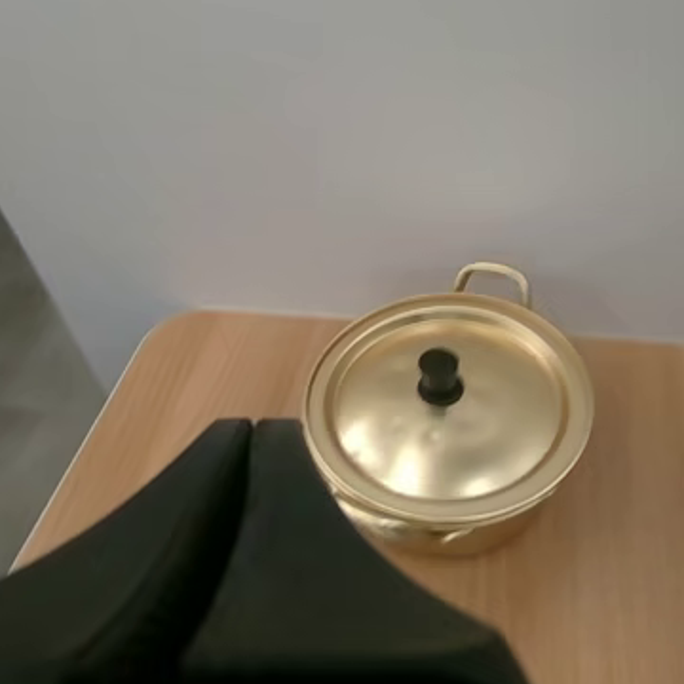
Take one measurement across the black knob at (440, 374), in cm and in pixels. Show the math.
True span ≈ 3.3 cm
Edge pixels: (440, 348), (440, 405)
Span in the image = 405 - 348 = 57 px
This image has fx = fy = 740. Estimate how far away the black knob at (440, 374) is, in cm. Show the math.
Depth = focal length * true span / span in the image = 740 * 3.3 / 57 = 42.8 cm
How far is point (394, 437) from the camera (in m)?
0.422
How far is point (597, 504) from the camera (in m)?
0.449
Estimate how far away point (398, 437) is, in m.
0.421
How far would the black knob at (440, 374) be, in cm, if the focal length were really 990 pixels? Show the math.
Depth = focal length * true span / span in the image = 990 * 3.3 / 57 = 57.3 cm
